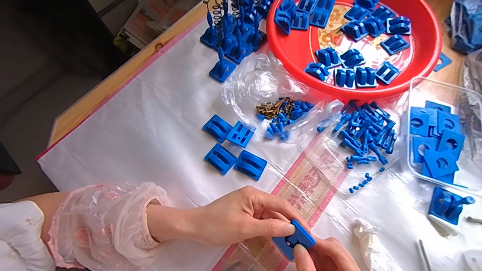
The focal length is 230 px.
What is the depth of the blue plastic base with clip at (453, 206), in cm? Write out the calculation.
Opposite edges: (433, 190), (474, 202)
True size ≈ 5.7 cm
Size in the image = √((474 − 433)² + (202 − 190)²) = 43 px
Depth = focal length × true size / size in the image = 230 × 5.7 / 43 = 30.5 cm
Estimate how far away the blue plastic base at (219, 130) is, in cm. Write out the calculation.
Opposite edges: (205, 123), (226, 139)
True size ≈ 4.3 cm
Size in the image = √((226 − 205)² + (139 − 123)²) = 26 px
Depth = focal length × true size / size in the image = 230 × 4.3 / 26 = 38.0 cm
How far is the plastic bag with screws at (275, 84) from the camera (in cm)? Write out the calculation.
Opposite edges: (243, 59), (336, 122)
True size ≈ 18.4 cm
Size in the image = √((336 − 243)² + (122 − 59)²) = 112 px
Depth = focal length × true size / size in the image = 230 × 18.4 / 112 = 37.8 cm
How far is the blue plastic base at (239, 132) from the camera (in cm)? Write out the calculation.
Opposite edges: (245, 125), (235, 144)
True size ≈ 3.4 cm
Size in the image = √((245 − 235)² + (144 − 125)²) = 21 px
Depth = focal length × true size / size in the image = 230 × 3.4 / 21 = 37.2 cm
